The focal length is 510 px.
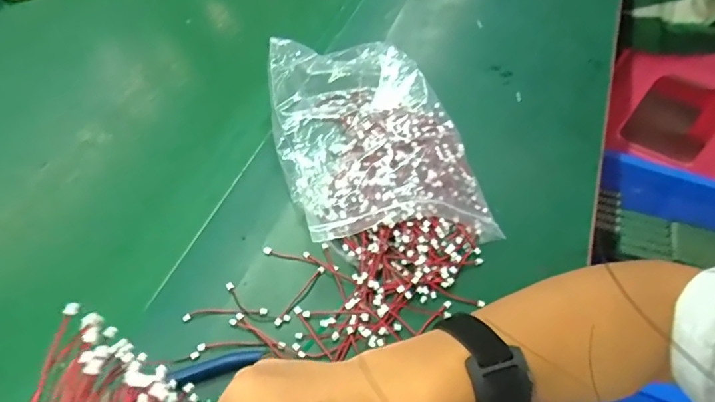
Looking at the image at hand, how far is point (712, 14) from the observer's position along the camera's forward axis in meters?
1.040

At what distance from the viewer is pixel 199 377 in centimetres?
33.1

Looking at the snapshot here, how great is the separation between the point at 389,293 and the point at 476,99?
34.6cm

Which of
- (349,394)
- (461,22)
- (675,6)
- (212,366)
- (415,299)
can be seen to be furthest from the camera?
(675,6)

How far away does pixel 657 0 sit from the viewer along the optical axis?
3.541 ft

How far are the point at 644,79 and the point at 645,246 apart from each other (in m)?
0.539

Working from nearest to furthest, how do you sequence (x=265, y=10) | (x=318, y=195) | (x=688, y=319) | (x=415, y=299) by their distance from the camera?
(x=688, y=319) < (x=415, y=299) < (x=318, y=195) < (x=265, y=10)

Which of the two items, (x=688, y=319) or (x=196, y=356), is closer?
(x=688, y=319)

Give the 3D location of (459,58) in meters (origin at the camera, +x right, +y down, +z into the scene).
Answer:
(0.122, -0.169, 0.606)

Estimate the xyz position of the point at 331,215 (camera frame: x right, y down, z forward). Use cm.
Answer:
(-2.0, 1.1, 40.6)

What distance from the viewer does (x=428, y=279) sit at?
15.04 inches

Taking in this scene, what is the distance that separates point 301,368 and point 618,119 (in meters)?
1.227

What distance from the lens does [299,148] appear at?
44.6cm

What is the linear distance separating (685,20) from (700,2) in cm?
5.4

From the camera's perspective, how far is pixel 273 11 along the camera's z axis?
1217 millimetres

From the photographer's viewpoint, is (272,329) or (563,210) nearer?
(272,329)

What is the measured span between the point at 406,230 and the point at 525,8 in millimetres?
350

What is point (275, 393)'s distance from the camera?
0.801 feet

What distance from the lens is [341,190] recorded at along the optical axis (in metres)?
0.409

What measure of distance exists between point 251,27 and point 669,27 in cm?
93.0

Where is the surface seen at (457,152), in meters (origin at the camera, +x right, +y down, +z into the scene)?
(0.087, -0.042, 0.439)

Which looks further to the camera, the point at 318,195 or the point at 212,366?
the point at 318,195

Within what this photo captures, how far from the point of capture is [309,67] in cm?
49.0
